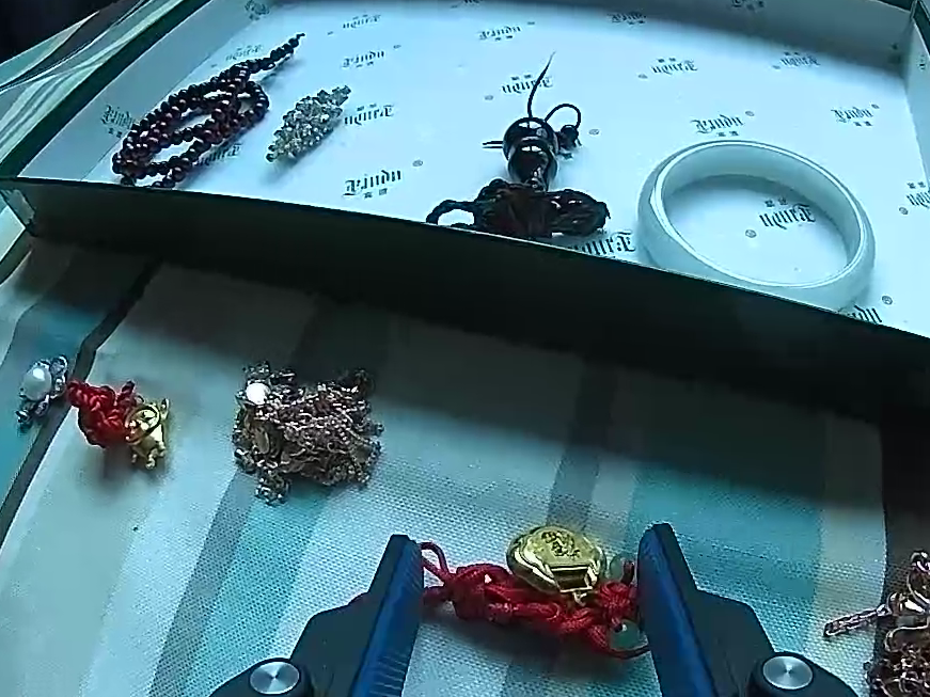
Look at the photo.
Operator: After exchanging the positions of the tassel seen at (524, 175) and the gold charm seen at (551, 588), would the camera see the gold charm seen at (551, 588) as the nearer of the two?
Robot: no
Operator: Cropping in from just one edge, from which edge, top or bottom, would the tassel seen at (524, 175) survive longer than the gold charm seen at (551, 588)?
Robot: bottom
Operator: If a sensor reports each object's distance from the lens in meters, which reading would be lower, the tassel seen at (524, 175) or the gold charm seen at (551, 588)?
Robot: the gold charm
